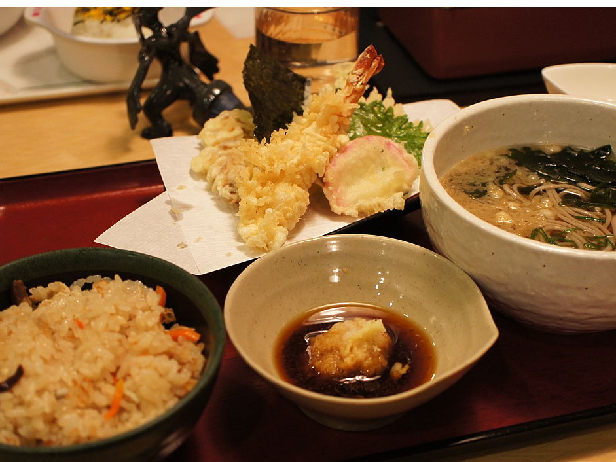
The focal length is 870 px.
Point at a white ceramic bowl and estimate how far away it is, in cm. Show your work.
Location: (365, 284)
Endpoints: (224, 306), (495, 328)
Size in pixels = √((495 − 224)² + (328 − 306)²) = 272 px
Real size ≈ 12.3 cm
Depth = focal length × real size / size in pixels = 870 × 12.3 / 272 = 39.3 cm
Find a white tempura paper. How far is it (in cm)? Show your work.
Location: (212, 218)
Endpoints: (93, 241), (458, 106)
Size in pixels = √((458 − 93)² + (241 − 106)²) = 389 px
Real size ≈ 20.4 cm
Depth = focal length × real size / size in pixels = 870 × 20.4 / 389 = 45.6 cm
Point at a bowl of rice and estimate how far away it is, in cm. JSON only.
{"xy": [70, 365], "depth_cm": 33.9}
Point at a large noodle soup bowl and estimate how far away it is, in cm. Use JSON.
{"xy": [542, 264], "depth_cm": 36.0}
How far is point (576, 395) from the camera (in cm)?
38.4
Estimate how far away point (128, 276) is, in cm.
37.8
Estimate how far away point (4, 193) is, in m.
0.485
